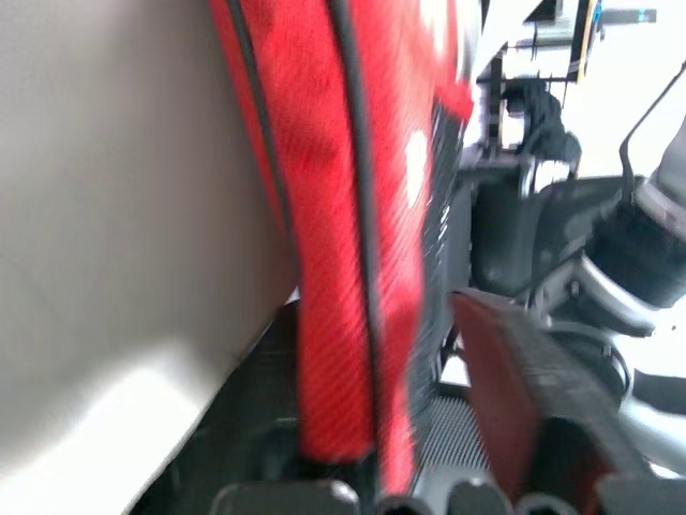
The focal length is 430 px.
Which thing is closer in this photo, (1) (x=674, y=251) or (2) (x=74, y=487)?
(2) (x=74, y=487)

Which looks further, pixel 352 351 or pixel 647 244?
pixel 647 244

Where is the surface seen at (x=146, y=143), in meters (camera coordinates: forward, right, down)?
(0.086, -0.041, -0.024)

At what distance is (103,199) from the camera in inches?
3.26

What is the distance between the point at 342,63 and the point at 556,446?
0.229 feet

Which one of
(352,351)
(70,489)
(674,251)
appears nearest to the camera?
(352,351)

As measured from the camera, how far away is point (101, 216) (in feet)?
0.27

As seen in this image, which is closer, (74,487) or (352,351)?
(352,351)

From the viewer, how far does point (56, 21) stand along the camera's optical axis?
0.07 meters

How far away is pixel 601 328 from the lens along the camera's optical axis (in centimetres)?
26.6

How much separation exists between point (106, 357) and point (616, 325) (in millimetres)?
282

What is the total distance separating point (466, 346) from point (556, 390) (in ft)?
0.07

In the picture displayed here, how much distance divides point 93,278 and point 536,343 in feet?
0.28

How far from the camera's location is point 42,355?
79mm

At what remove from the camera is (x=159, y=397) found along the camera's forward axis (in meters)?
0.10

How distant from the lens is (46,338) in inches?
3.12

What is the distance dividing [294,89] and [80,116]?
41 mm

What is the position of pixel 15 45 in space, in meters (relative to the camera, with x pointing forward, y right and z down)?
(0.068, -0.054, -0.035)

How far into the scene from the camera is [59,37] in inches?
2.85

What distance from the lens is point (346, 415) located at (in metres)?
0.06

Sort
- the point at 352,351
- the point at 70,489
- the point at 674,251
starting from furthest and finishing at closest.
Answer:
1. the point at 674,251
2. the point at 70,489
3. the point at 352,351

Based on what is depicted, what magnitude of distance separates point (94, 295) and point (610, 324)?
28.4 centimetres

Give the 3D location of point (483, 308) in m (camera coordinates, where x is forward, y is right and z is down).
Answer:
(0.084, 0.028, 0.010)
